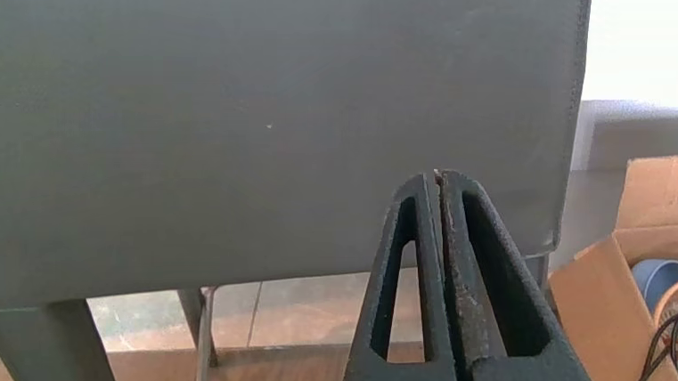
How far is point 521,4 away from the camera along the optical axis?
0.883ft

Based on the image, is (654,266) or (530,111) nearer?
(530,111)

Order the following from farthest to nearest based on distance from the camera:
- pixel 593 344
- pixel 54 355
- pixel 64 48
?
pixel 593 344 → pixel 54 355 → pixel 64 48

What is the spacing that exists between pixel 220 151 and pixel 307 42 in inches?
3.00

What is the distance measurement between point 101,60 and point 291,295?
87.6cm

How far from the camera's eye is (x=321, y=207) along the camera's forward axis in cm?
33.2

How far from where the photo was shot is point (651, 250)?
84.8cm

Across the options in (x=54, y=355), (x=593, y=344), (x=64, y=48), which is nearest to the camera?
(x=64, y=48)

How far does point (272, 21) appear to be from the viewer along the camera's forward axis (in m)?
0.273

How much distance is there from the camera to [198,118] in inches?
11.78

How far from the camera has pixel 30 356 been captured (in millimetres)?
412

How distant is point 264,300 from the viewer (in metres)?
1.103

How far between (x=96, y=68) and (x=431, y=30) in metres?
0.160

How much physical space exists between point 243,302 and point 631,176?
71.6 centimetres

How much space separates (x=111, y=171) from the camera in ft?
1.033

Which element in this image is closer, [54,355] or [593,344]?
[54,355]

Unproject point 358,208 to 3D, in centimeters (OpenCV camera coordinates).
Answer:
(1.3, 1.1, 33.4)

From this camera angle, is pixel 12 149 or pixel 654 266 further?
pixel 654 266

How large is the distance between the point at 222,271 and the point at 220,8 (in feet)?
0.522

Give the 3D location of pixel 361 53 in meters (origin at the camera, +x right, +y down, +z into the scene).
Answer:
(0.012, -0.066, 0.281)

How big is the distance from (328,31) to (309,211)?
0.106 meters

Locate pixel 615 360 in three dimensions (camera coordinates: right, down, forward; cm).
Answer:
(35.5, 21.8, 69.2)

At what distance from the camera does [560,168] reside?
326 millimetres
